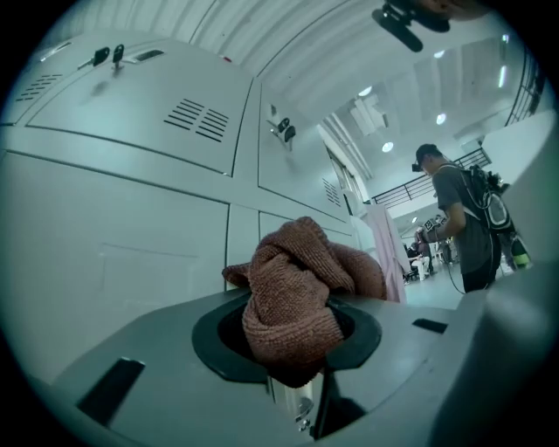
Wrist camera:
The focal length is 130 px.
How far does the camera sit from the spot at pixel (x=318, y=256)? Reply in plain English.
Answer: The depth is 8.6 centimeters.
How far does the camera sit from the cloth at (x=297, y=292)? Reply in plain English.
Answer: Approximately 7.1 centimeters.
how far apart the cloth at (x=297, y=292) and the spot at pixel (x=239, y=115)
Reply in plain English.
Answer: My estimate is 24.1 centimeters.
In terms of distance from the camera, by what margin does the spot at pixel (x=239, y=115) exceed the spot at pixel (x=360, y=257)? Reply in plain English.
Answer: Just about 7.8 centimeters.
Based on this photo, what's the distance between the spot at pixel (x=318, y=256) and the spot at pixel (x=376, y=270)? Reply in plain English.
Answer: Around 4.9 centimeters.
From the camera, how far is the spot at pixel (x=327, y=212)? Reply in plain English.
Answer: That's 25.1 centimeters.
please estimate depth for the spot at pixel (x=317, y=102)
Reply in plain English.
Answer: Estimated at 101.1 centimeters.
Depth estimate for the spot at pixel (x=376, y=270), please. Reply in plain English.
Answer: Somewhere near 8.4 centimeters.
